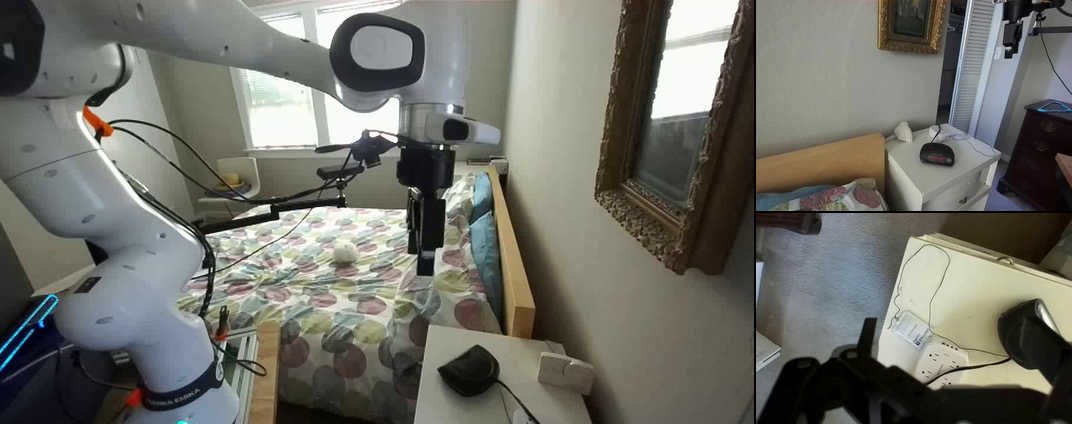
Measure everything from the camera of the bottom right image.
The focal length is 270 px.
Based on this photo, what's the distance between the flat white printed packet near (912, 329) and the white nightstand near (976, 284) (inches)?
Around 6.8 in, point to point.
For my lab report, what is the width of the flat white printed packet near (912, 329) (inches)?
roughly 3.0 in
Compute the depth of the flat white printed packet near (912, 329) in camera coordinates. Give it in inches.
It's roughly 24.1 in from the lens.
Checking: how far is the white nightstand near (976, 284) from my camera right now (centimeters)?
Somewhere near 56.5 cm.
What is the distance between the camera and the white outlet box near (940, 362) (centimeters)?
57.9 cm, roughly.
